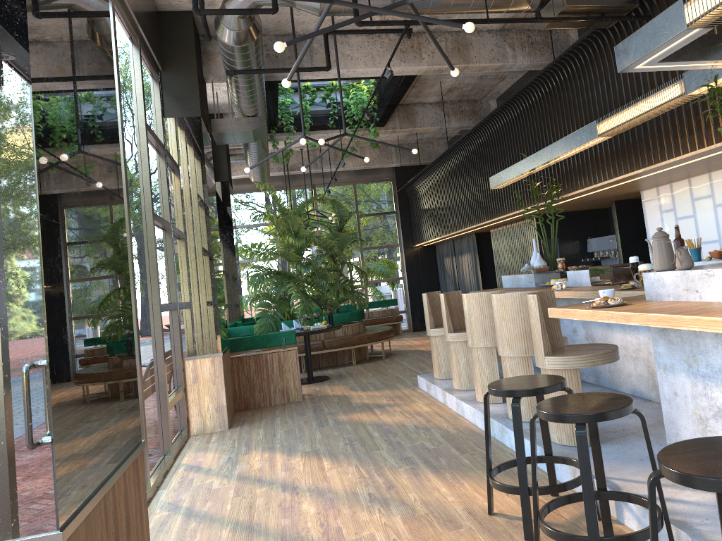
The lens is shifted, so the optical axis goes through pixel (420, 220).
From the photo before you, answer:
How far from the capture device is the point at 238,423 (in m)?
6.64

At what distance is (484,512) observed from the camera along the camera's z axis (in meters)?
3.43

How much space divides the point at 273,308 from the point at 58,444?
29.4 feet

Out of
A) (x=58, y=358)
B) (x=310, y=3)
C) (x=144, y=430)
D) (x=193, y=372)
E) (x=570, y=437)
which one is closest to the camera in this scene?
(x=58, y=358)

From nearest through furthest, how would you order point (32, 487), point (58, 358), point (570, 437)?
point (32, 487) < point (58, 358) < point (570, 437)

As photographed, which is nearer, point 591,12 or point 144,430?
point 144,430

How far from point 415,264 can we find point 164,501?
11055 millimetres

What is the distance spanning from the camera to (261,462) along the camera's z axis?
4.98 m

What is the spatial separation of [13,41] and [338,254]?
30.6 feet

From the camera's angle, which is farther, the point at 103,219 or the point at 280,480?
the point at 280,480

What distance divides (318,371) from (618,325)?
5.92 meters

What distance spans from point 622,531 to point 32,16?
10.4 feet

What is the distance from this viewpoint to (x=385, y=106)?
9.94 metres

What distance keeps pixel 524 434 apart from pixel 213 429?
349cm

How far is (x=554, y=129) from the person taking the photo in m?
7.39

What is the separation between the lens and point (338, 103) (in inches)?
423

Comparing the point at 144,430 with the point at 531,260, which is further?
the point at 531,260

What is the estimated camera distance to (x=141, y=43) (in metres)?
5.70

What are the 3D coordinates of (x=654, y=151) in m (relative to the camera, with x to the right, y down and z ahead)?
(2.08, -0.61, 5.57)

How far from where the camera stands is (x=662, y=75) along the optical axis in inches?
210

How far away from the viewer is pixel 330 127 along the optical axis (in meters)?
10.8

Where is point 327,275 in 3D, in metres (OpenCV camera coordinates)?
(-1.65, 0.98, 11.12)

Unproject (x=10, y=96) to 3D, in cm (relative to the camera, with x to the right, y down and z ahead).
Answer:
(-112, -34, 171)
